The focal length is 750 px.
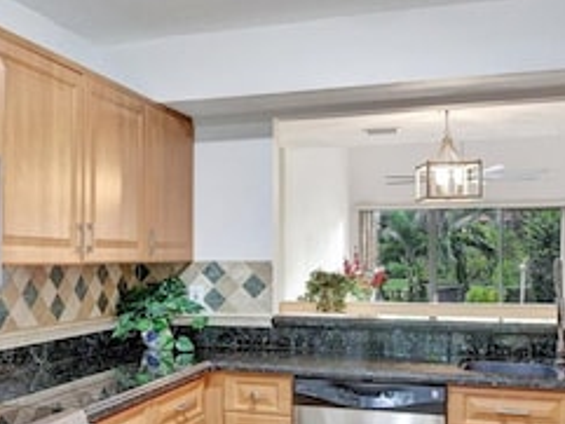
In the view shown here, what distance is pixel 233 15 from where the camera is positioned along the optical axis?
328cm

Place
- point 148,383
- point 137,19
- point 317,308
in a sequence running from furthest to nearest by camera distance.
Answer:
point 317,308 > point 137,19 > point 148,383

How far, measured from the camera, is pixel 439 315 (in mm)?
3884

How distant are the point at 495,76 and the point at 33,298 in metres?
2.11

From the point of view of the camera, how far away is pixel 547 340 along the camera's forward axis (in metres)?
3.57

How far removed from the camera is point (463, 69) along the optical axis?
3.25 metres

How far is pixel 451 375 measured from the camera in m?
3.14

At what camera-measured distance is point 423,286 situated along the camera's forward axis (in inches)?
205

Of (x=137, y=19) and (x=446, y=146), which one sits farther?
(x=446, y=146)

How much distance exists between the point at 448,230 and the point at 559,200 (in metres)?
0.80

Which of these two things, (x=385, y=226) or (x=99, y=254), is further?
(x=385, y=226)

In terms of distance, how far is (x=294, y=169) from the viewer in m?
5.10

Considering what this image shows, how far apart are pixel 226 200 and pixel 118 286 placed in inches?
28.8

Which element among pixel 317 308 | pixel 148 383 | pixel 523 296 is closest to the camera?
pixel 148 383

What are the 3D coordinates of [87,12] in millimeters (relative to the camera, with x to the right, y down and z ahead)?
(-831, -839, 3150)

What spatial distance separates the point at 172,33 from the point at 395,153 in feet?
7.80

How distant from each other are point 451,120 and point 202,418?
2095mm

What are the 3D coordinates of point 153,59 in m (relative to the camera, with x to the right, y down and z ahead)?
(-0.62, -0.72, 3.57)

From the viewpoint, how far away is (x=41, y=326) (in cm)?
308

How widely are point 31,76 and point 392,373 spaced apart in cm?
186

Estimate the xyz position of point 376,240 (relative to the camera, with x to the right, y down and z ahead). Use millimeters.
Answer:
(615, 206, 5304)

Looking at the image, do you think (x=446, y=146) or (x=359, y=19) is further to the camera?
(x=446, y=146)

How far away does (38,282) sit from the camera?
121 inches
